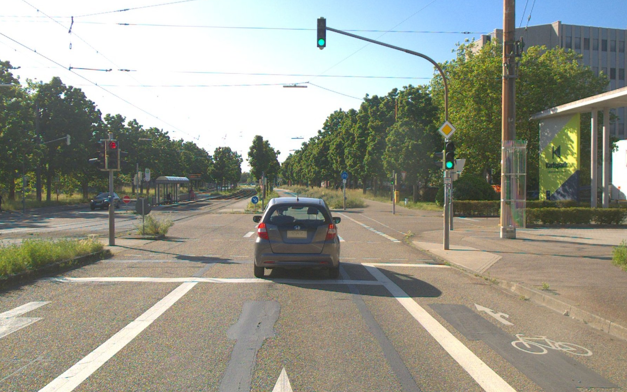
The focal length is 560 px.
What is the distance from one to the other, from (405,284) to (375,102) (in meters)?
68.4

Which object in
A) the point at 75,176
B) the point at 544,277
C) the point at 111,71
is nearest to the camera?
the point at 544,277

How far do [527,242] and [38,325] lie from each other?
1609 cm

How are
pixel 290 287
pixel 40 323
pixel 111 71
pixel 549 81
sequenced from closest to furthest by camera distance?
pixel 40 323
pixel 290 287
pixel 111 71
pixel 549 81

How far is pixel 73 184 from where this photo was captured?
73.2 meters

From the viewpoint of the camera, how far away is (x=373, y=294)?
30.2 feet

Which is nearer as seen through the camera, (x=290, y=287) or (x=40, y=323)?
(x=40, y=323)

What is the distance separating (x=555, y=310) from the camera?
8203 millimetres

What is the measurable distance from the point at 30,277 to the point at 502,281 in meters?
8.70

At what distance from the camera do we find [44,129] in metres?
64.4

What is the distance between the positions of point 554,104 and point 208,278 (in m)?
46.5

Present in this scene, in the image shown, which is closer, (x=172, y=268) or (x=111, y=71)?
(x=172, y=268)

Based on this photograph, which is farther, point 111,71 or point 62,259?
point 111,71

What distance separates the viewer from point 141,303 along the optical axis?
26.8 feet

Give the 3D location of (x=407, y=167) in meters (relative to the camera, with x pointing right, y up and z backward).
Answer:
(8.96, 2.54, -53.69)

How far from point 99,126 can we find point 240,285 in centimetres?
7343

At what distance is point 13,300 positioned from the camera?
847cm

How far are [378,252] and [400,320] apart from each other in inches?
359

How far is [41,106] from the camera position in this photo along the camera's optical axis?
217ft

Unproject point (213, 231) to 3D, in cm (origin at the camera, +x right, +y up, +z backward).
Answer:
(-435, -146, -2448)

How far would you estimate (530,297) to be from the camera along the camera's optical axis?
9.28m

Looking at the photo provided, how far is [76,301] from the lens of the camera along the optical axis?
27.2 ft

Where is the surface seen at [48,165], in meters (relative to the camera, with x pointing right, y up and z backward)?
(-30.05, 3.28, -64.01)
